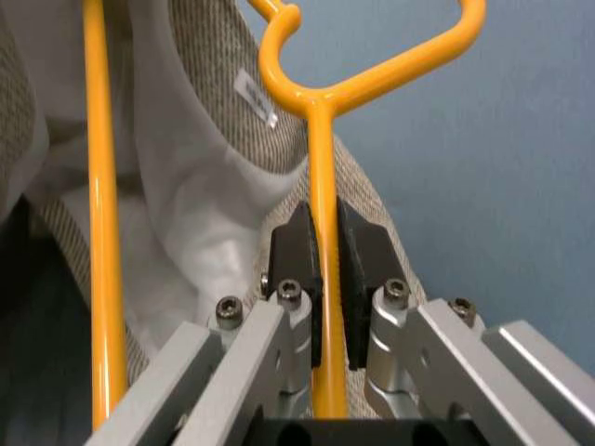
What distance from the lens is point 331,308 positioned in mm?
111

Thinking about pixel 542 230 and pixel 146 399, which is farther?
pixel 542 230

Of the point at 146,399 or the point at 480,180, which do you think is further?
the point at 480,180

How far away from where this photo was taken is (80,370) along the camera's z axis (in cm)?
26.1

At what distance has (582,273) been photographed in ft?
1.238

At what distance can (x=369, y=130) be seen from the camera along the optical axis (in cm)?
45.7

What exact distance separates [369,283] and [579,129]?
402 millimetres

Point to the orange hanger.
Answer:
[321,158]

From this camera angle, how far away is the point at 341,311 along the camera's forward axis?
4.41 inches

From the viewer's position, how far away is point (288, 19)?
157 mm

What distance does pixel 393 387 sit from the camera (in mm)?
87

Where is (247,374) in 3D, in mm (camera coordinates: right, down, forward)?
(-9, 23, 61)

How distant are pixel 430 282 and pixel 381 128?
200 mm

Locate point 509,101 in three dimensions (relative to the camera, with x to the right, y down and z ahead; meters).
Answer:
(0.262, -0.111, 0.363)

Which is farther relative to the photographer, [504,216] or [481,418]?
[504,216]

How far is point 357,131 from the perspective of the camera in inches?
18.35

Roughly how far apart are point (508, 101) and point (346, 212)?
0.358 meters
